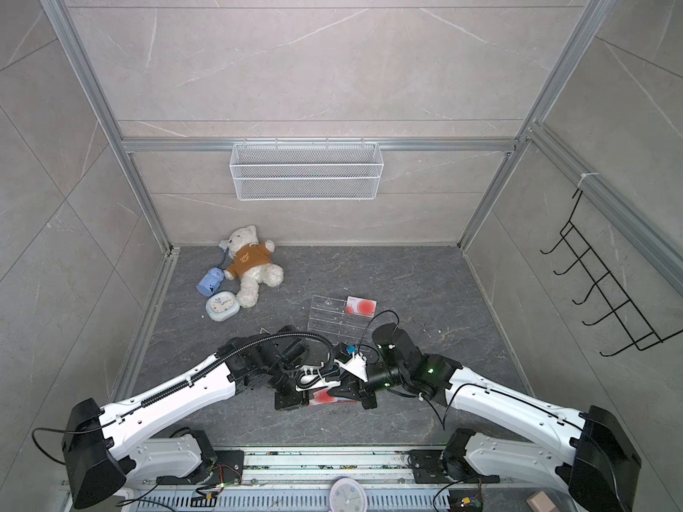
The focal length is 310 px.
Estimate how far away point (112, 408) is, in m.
0.42
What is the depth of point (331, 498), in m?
0.69
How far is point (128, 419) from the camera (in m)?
0.42
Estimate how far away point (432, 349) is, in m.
0.96
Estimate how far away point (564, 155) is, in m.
0.76
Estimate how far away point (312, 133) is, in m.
0.92
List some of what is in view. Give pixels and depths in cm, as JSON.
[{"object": "pink white credit card", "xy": [354, 305], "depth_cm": 94.4}, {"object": "clear acrylic card stand", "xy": [328, 313], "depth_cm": 96.9}, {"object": "white round clock", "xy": [346, 494], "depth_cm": 69.8}, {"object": "pink block", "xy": [540, 501], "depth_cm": 69.0}, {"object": "white wire mesh basket", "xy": [272, 175], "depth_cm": 90.1}, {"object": "blue small bottle", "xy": [208, 285], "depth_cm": 104.6}]
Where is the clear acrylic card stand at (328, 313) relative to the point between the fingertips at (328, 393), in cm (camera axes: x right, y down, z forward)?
2.3, -14.9, 25.7
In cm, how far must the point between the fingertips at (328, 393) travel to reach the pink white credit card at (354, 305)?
30.7
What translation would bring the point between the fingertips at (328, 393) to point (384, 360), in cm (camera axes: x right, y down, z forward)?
11.0, -9.6, -7.3
